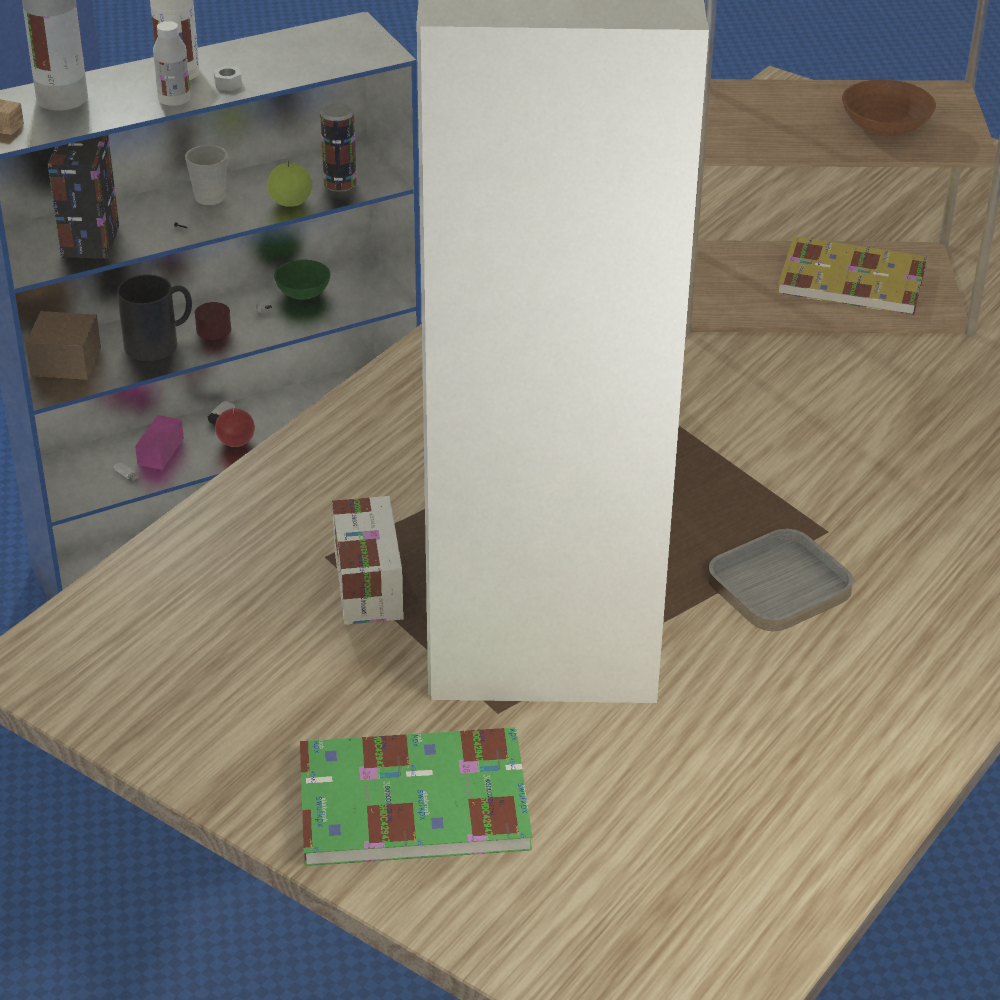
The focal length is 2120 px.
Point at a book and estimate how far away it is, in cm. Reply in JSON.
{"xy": [852, 275], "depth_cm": 276.8}
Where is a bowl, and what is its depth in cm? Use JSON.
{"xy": [888, 106], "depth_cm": 264.2}
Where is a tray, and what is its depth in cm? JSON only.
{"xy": [780, 579], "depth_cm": 232.6}
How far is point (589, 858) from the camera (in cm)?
201.4
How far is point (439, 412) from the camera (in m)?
1.948
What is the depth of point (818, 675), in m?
2.212
